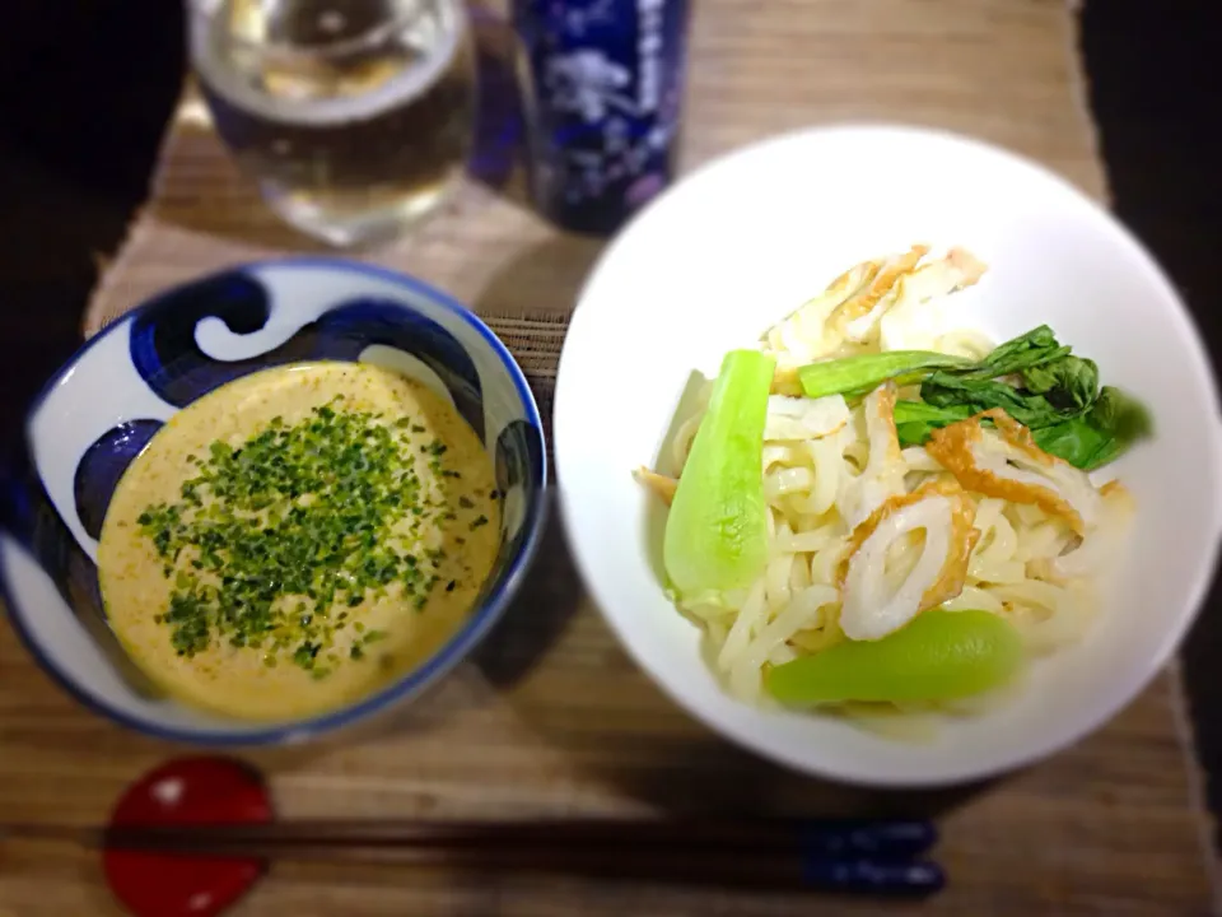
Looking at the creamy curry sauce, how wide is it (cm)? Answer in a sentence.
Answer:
I'd estimate 9.8 cm.
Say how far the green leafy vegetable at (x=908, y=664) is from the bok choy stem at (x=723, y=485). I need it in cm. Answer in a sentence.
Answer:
The distance is about 6.6 cm.
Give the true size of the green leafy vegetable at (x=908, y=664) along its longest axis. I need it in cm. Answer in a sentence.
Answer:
It's about 6.5 cm long.
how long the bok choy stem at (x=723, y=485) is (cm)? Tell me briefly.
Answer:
Roughly 6.6 cm.
